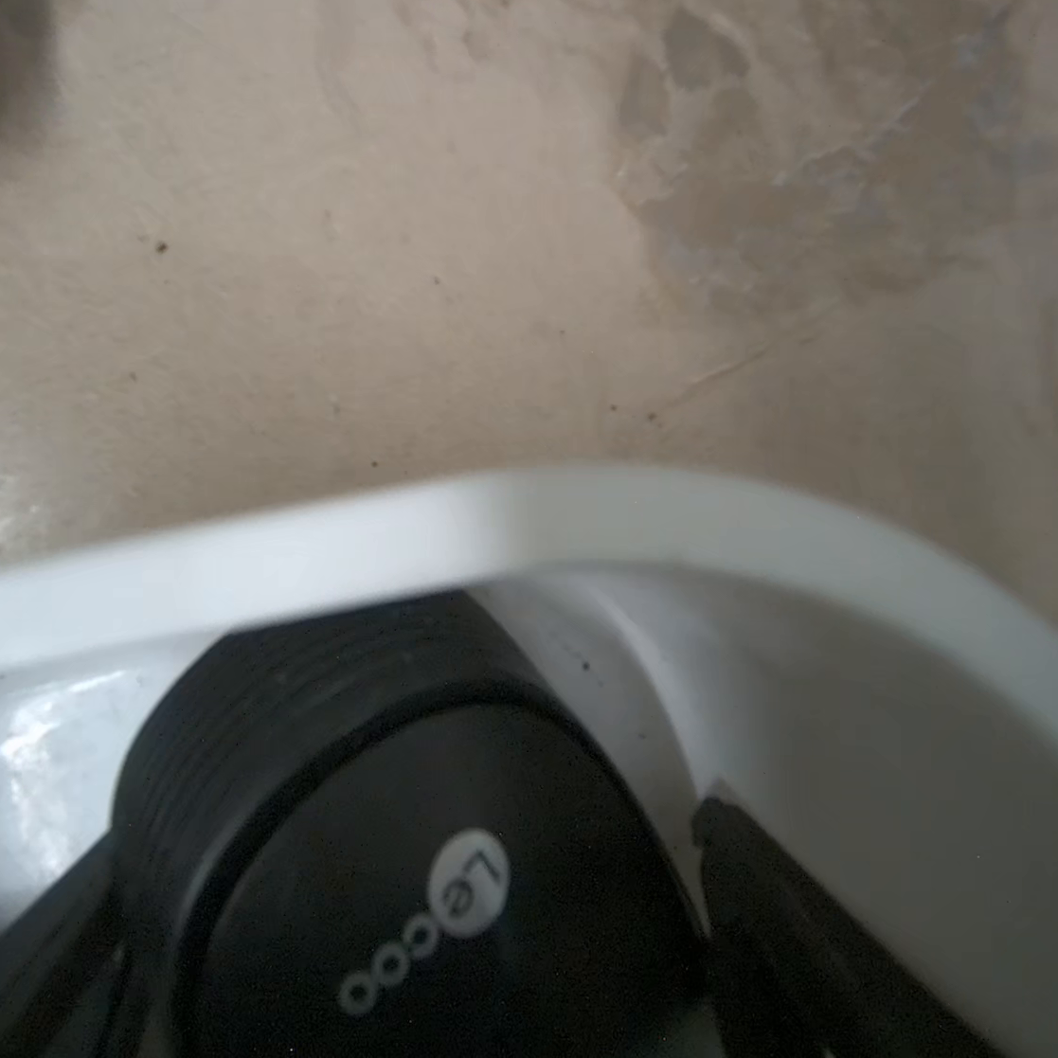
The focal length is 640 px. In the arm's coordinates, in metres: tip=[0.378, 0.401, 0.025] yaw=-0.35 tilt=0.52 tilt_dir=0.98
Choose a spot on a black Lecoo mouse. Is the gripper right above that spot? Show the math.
Black Lecoo mouse: at (404, 856)
Going straight down, the gripper lands at: (439, 849)
Gap right in the image: about -0.008 m
Gap up in the image: about 0.014 m
Image right, in the arm's axes = (cos(yaw), sin(yaw)) = (cos(-0.35), sin(-0.35)) = (0.939, -0.343)
Image up, in the arm's axes = (-sin(yaw), cos(yaw)) = (0.343, 0.939)
Move = gap right * image right + gap up * image up = -0.008 * (0.939, -0.343) + 0.014 * (0.343, 0.939) = (-0.003, 0.016) m
New position = tip + move = (0.378, 0.401) + (-0.003, 0.016) = (0.375, 0.417) m
Length of the move = sqrt((-0.003)^2 + 0.016^2) = 0.016 m
Lined up (within 0.02 m)? 0.016 < 0.02, so yes
